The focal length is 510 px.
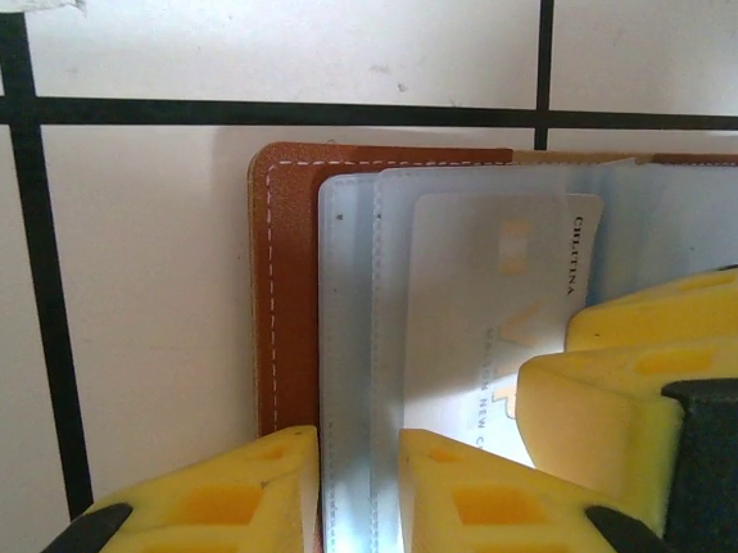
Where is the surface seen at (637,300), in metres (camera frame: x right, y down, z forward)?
(0.060, 0.005, 0.115)

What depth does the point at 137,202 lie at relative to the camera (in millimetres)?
80

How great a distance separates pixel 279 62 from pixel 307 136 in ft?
0.044

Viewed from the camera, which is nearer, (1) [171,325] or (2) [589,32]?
(1) [171,325]

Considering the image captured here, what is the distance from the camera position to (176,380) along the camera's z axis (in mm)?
88

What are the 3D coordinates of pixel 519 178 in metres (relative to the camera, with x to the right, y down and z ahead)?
(0.030, -0.020, 0.104)

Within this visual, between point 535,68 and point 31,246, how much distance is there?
0.340ft

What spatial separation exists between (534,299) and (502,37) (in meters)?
0.056

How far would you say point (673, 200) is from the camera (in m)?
0.131

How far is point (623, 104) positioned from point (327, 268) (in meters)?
0.089

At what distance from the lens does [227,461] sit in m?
0.076

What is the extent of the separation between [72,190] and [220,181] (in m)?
0.022

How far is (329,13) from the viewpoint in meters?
0.088

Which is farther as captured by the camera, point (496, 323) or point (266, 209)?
point (496, 323)

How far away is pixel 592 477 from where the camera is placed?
0.075m

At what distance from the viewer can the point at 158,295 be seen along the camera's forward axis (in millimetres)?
84

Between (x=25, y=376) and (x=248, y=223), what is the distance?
0.043 metres

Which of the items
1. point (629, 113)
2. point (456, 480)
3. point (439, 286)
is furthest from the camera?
point (629, 113)

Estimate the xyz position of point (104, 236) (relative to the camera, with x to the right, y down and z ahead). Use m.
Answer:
(-0.042, -0.006, 0.078)

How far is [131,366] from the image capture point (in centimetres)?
8.4

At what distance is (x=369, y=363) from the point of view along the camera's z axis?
94mm

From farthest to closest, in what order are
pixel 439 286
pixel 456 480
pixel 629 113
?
pixel 629 113
pixel 439 286
pixel 456 480

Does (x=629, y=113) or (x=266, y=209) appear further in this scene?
(x=629, y=113)
